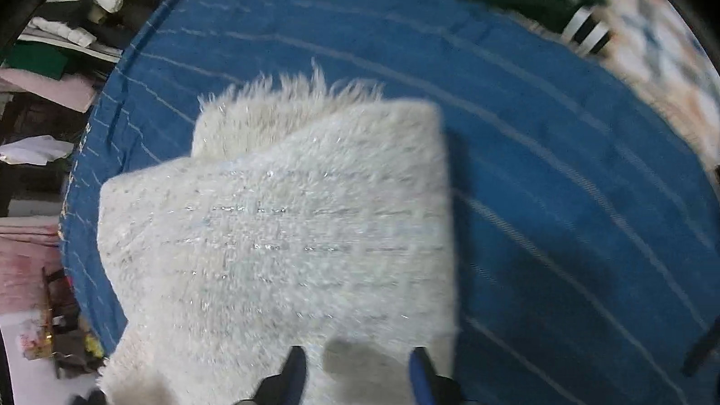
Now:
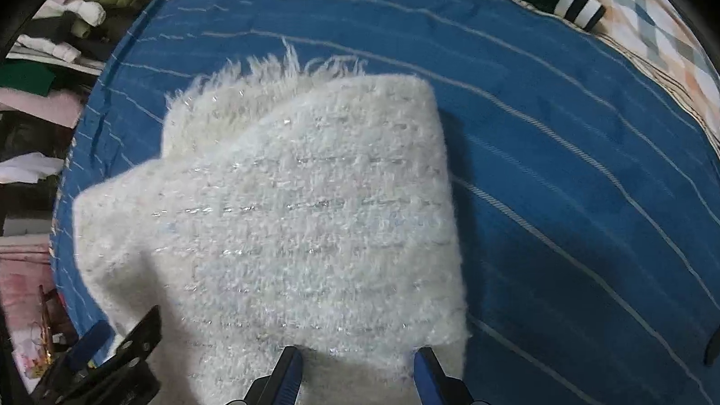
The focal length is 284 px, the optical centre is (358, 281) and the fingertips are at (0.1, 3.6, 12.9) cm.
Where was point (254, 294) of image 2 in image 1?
[277, 284]
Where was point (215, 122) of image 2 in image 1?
[246, 129]
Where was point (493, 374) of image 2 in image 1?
[482, 366]
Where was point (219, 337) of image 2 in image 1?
[238, 323]
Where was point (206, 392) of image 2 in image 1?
[223, 377]
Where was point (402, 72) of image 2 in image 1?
[415, 95]
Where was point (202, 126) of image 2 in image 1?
[234, 132]
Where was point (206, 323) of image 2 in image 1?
[228, 308]
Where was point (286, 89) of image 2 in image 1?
[313, 108]
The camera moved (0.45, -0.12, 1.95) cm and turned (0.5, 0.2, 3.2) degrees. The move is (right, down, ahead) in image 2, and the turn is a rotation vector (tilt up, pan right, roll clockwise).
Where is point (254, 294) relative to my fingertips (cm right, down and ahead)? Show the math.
Match in image 1: (277, 284)
Lens distortion: too large to triangulate
Depth by eye ≈ 12.9 cm
Right of the camera ≈ -4.9 cm
Down from the camera ≈ 0.6 cm
From the fingertips = (right, down, depth) - fingertips = (-4.9, 0.6, 12.9) - (0.1, 3.6, 12.9) = (-5.0, -3.0, 0.0) cm
Between the fingers? no
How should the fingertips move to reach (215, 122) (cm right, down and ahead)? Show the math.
Match in image 1: (246, 129)
Lens distortion: too large to triangulate
Depth by eye ≈ 15.1 cm
Right of the camera ≈ -9.7 cm
Down from the camera ≈ -10.8 cm
From the fingertips = (right, down, depth) - fingertips = (-9.7, -10.8, 15.1) - (0.1, 3.6, 12.9) = (-9.8, -14.4, 2.2) cm
Between the fingers? no
